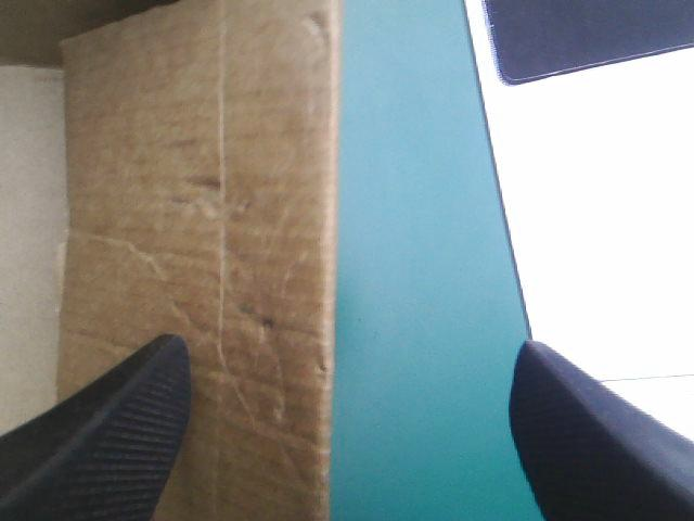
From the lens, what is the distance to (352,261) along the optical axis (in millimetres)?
236

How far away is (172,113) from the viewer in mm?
131

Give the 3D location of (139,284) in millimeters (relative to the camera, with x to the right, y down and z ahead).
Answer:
(-54, 13, 141)

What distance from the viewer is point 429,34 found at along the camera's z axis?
0.248 m

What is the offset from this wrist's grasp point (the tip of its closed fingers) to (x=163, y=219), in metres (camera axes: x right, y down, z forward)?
(-0.047, -0.036, 0.012)

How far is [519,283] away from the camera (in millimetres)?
253

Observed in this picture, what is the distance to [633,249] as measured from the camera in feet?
0.876

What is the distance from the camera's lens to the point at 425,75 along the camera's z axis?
0.247 meters

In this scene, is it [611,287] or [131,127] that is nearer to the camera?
[131,127]

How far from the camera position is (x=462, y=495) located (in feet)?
0.796

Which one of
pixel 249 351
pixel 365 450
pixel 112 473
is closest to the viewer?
pixel 112 473

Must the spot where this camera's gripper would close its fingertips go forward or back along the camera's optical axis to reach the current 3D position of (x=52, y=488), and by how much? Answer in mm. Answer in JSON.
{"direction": "back", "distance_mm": 54}

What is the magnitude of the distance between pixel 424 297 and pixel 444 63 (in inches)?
4.27

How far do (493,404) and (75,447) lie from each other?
208mm

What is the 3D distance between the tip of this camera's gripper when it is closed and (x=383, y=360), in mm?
118

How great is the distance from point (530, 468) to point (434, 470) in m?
0.141

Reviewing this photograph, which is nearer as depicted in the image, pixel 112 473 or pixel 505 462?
pixel 112 473

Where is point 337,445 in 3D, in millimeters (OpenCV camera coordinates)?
(-3, 90, 230)

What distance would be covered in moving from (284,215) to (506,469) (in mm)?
196

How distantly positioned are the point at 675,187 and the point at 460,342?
138mm

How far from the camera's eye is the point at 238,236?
0.119m

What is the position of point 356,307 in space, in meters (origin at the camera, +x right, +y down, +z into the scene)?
(0.005, 0.032, 0.235)

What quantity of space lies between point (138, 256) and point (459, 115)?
164 millimetres

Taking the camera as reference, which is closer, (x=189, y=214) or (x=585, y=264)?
(x=189, y=214)

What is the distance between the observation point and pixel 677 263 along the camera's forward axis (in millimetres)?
272

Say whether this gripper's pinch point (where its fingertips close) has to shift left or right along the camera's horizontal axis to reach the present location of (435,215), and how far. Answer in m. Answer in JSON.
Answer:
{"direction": "right", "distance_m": 0.040}

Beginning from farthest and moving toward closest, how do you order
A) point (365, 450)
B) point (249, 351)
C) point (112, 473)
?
point (365, 450), point (249, 351), point (112, 473)
